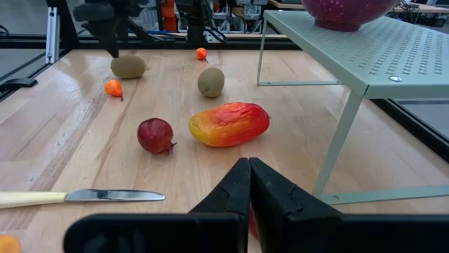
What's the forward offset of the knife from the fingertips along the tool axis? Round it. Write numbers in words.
ten centimetres
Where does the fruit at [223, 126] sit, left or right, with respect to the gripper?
left
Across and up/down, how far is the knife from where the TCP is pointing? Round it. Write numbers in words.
left twenty-four centimetres, down ten centimetres
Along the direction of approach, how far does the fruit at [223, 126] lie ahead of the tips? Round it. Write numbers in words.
twenty centimetres
